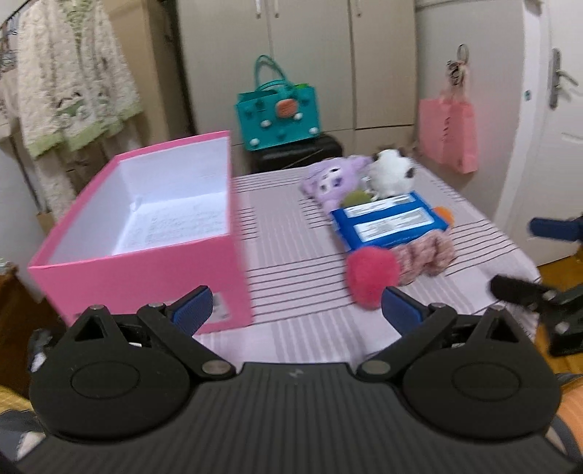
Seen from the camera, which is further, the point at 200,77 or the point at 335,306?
the point at 200,77

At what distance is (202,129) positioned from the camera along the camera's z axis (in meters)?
1.056

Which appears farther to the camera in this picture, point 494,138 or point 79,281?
point 494,138

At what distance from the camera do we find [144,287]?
0.617 feet

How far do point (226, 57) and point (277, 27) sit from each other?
239 mm

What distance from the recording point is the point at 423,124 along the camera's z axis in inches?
40.84

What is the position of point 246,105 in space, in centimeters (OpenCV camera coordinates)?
(-16.7, -41.8, 88.1)

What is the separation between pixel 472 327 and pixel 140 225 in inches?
17.67

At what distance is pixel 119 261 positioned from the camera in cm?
17.0

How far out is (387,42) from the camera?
98.5 cm

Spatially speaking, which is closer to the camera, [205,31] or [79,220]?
[79,220]

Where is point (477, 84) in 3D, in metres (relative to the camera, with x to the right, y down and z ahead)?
(0.676, -0.519, 0.733)

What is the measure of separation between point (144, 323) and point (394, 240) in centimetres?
25.5

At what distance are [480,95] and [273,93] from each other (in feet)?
2.607

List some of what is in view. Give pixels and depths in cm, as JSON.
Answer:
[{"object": "pink box", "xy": [146, 277], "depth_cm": 18.3}]

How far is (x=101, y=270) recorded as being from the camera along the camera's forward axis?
170 millimetres

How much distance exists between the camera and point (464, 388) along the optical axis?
0.046m

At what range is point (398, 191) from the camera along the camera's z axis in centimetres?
38.9
